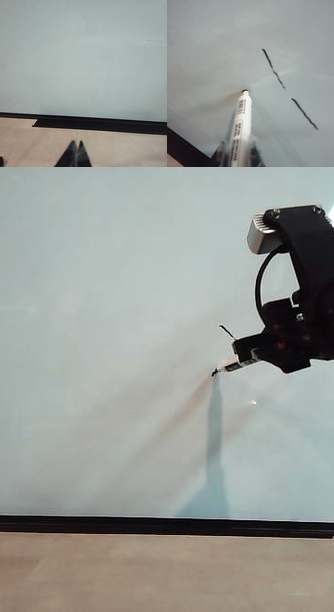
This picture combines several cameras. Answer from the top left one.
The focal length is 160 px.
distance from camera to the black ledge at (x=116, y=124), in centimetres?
approximately 56.4 centimetres
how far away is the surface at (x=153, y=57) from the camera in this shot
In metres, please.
approximately 0.476 metres
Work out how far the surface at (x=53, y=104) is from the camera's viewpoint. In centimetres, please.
approximately 60.0 centimetres
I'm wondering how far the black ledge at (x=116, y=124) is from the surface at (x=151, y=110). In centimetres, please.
approximately 13.7 centimetres
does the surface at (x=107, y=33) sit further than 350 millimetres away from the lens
yes
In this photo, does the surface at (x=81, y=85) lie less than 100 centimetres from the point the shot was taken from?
yes
